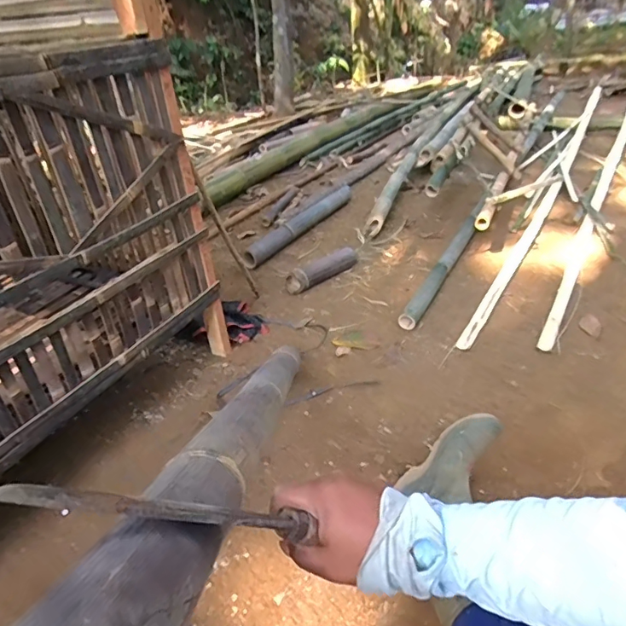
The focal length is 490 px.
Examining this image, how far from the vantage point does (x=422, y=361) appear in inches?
56.63

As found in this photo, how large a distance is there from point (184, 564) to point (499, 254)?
78.81 inches

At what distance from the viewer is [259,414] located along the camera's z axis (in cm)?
67.0

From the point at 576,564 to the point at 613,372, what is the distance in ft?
3.972

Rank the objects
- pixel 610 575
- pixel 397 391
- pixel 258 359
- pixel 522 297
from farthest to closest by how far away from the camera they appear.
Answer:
pixel 522 297 → pixel 258 359 → pixel 397 391 → pixel 610 575

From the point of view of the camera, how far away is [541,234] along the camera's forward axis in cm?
218.8

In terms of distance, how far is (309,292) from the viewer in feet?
5.941

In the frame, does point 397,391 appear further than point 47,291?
No

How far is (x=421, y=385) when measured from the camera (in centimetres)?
134.3

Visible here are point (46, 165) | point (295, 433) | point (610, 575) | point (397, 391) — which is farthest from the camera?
point (397, 391)

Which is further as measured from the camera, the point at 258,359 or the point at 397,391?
the point at 258,359

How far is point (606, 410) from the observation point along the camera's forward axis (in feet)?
4.080

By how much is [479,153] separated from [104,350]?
7.181 feet

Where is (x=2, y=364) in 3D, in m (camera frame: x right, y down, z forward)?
(-0.548, 0.091, 0.867)

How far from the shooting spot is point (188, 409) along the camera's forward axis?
129.2 centimetres

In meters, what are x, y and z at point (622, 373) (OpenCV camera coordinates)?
(0.858, 0.167, 1.364)

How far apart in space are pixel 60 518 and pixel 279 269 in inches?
48.79

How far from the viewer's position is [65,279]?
1570 mm

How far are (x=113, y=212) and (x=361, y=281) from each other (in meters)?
1.051

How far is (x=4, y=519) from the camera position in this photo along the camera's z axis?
3.394 ft

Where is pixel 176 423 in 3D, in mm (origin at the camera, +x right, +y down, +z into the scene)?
(-345, 280, 1248)

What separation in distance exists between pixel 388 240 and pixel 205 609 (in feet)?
5.510

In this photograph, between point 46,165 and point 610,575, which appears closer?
point 610,575
